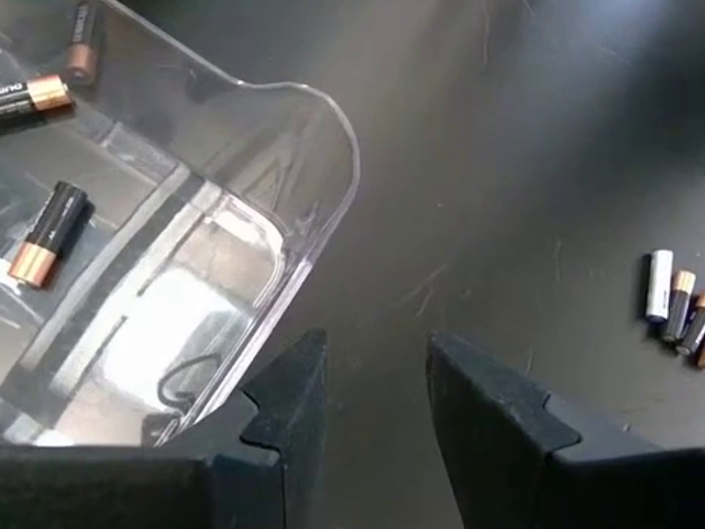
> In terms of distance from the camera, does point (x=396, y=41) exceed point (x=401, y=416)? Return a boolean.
true
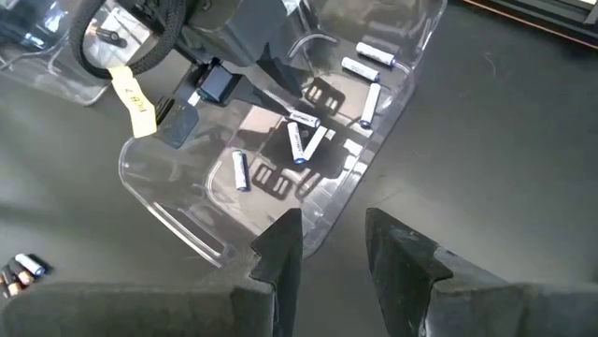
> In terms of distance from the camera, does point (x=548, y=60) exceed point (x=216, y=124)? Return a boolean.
false
